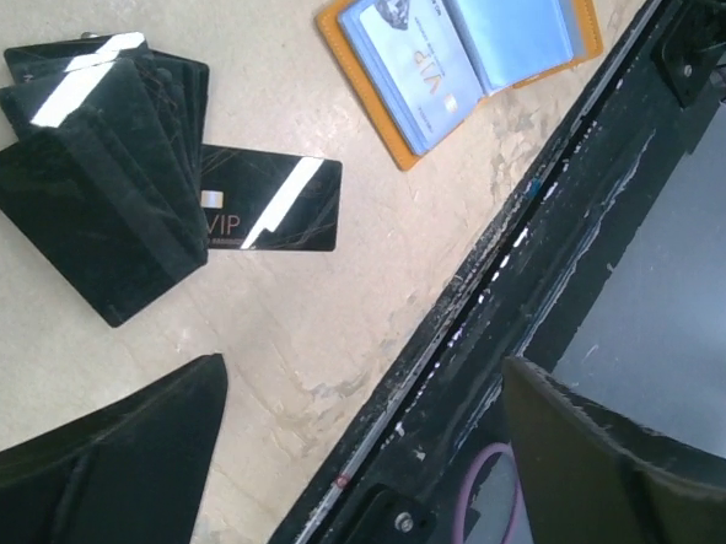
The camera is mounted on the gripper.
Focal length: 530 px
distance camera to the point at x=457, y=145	35.5 cm.
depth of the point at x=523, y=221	39.8 cm.
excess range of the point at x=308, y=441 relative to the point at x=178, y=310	5.6 cm.
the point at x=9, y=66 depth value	21.4 cm.
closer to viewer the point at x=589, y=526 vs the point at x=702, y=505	The point at x=702, y=505.
